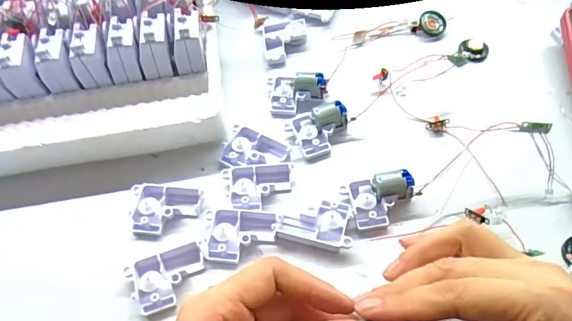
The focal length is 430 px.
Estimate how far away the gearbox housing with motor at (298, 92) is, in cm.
36.1
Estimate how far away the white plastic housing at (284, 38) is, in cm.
41.0
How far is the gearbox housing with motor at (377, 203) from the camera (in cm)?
30.0
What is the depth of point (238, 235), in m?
0.289
